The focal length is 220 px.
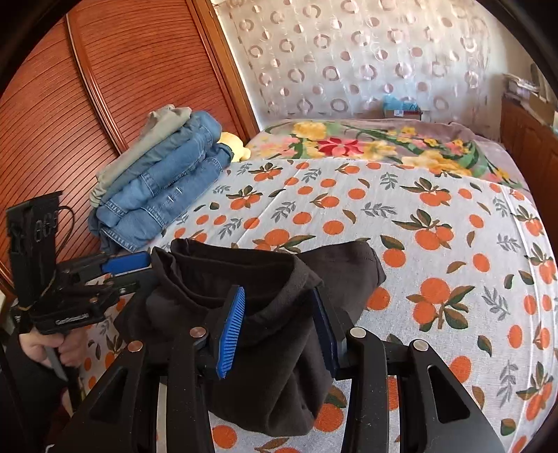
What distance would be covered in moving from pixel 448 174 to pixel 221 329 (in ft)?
1.029

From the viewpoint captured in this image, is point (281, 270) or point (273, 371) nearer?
point (273, 371)

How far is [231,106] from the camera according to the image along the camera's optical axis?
106.9cm

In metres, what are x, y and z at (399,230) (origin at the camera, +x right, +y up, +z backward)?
(0.120, 0.007, -0.187)

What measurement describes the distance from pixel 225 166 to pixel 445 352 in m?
0.424

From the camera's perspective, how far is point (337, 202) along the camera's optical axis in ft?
0.786

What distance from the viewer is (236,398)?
95 millimetres

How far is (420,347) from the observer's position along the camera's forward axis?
61 millimetres

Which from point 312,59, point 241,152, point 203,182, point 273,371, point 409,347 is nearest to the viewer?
point 409,347

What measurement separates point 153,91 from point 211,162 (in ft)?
2.351

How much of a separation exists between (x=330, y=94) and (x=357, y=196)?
1.832 meters

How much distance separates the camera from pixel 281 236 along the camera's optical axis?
0.228 meters

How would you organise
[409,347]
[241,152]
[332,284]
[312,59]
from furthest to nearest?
[312,59], [241,152], [332,284], [409,347]

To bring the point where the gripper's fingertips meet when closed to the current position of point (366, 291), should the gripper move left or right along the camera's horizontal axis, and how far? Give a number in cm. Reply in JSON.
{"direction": "right", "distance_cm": 6.0}

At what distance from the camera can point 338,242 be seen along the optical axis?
0.657 feet

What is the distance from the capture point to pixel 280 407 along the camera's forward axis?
91mm

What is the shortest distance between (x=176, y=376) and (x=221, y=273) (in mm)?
117

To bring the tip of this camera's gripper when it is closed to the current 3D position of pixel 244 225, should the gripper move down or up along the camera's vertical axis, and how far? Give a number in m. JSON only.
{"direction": "up", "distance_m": 0.050}

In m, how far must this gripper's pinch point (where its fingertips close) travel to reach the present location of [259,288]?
0.023

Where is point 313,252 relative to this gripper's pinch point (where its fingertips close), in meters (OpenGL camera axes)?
(0.027, 0.024, -0.038)

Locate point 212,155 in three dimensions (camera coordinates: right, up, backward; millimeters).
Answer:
(-121, 152, -366)

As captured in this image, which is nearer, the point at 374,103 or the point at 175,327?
the point at 175,327

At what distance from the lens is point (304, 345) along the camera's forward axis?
0.357 ft

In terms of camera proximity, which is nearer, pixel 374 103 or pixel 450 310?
pixel 450 310

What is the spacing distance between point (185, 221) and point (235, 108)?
3.574ft

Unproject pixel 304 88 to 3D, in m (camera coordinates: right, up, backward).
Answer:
(0.246, 1.355, -1.599)

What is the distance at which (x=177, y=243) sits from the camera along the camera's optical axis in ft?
0.725
